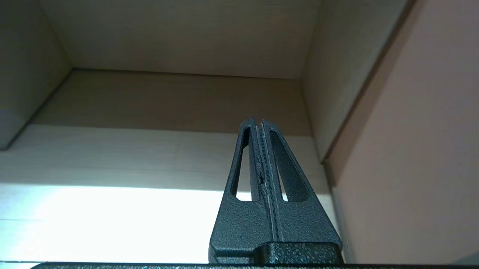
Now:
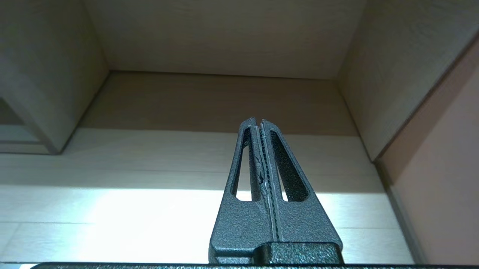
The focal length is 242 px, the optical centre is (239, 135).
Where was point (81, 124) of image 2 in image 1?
[33, 120]
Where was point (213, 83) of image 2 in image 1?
[174, 82]
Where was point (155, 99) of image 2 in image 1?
[113, 97]
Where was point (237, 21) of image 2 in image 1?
[193, 19]
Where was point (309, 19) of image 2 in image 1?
[265, 18]
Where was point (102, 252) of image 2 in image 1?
[32, 248]
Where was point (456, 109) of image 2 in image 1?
[379, 109]
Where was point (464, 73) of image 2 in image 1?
[385, 74]
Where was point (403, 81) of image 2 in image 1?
[343, 81]
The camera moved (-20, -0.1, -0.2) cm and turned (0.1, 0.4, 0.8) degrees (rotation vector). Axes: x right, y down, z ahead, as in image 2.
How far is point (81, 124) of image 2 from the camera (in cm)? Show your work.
Match in image 1: (33, 120)
Lens distortion: small
Corrected for the turn = (33, 120) rotated by (-0.1, -0.4, -0.8) degrees = (30, 123)
Shift in x = 30 - 81 = -51 px
Pixels from centre = 30 - 239 = -209 px
Depth = (focal length * move right - pixels from centre * move ahead) / shift = (242 * (-20) - (-209) * (-0.2)) / (-51) = (-4840 - 41.8) / (-51) = -4881.8 / (-51) = 95.7 cm
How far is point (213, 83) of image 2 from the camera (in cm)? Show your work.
Match in image 1: (174, 82)
Lens distortion: small
Corrected for the turn = (174, 82) rotated by (-0.1, -0.4, -0.8) degrees = (171, 83)
Shift in x = 171 - 213 = -42 px
Pixels from centre = 171 - 239 = -68 px
Depth = (focal length * move right - pixels from centre * move ahead) / shift = (242 * (-20) - (-68) * (-0.2)) / (-42) = (-4840 - 13.6) / (-42) = -4853.6 / (-42) = 115.6 cm
